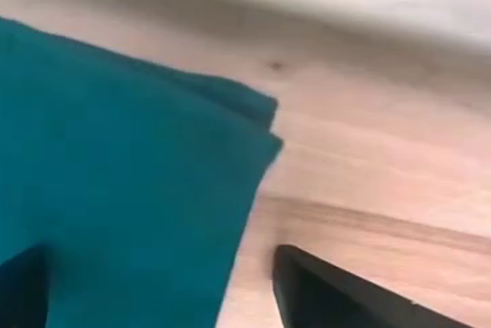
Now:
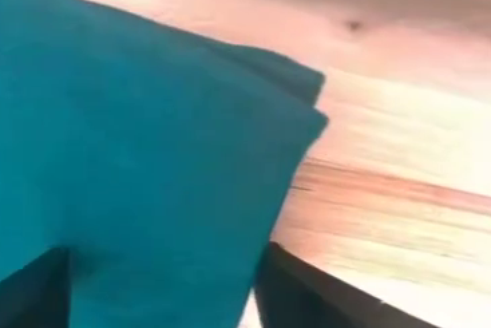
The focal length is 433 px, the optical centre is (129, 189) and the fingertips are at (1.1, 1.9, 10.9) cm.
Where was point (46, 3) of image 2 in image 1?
[3, 37]
